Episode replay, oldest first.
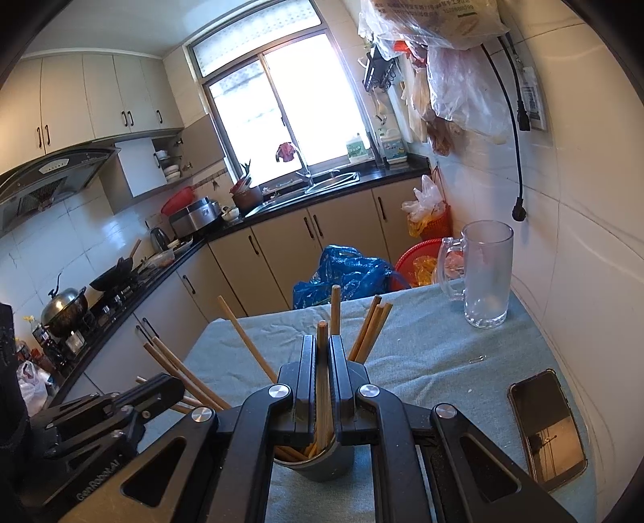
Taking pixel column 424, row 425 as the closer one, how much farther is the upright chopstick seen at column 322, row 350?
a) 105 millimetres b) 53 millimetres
b
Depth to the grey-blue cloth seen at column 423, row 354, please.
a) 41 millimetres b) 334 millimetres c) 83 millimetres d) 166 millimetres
b
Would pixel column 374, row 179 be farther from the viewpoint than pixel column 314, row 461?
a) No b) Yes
b
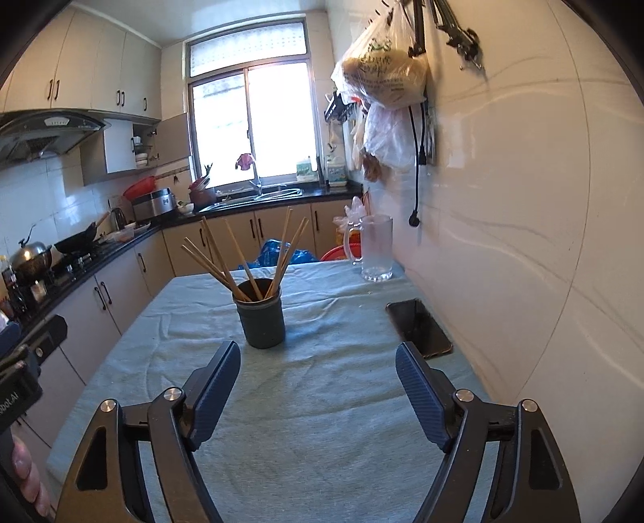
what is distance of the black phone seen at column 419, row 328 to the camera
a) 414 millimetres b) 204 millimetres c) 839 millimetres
a
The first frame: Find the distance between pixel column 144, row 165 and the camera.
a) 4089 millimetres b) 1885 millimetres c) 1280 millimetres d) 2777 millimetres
c
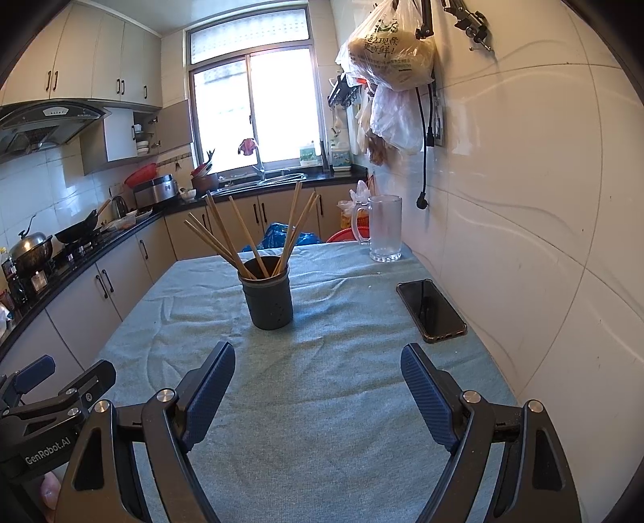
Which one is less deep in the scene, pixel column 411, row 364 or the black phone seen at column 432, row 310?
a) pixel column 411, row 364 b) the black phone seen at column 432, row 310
a
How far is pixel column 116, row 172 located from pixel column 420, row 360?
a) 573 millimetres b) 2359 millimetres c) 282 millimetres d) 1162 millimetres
b
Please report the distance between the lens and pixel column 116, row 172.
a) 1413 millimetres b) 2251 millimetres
a
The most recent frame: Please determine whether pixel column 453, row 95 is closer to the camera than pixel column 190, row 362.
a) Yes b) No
b
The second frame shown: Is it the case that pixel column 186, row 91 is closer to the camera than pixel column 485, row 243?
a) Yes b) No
b
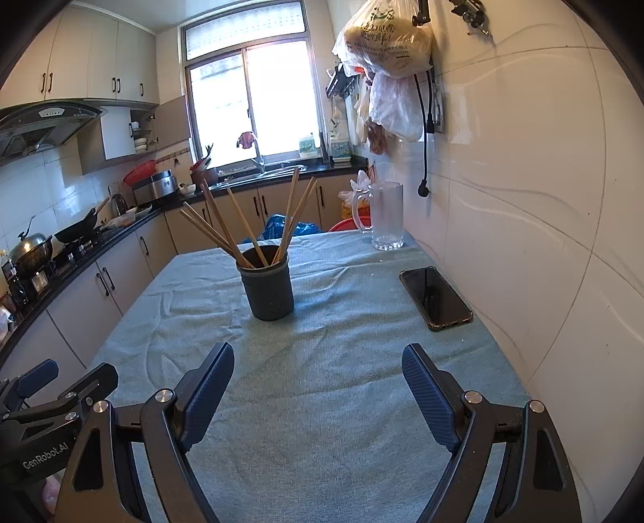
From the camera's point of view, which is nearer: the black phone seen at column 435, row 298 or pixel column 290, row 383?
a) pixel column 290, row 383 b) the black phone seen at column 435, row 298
a
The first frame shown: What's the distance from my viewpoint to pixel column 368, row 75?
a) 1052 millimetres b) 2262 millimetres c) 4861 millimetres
a
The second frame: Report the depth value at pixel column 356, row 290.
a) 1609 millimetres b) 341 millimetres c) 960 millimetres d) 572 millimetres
d
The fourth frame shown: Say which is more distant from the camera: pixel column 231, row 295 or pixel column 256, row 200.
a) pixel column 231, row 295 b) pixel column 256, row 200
b
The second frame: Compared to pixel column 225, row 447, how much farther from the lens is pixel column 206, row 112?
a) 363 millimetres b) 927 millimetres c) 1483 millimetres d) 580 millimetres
c
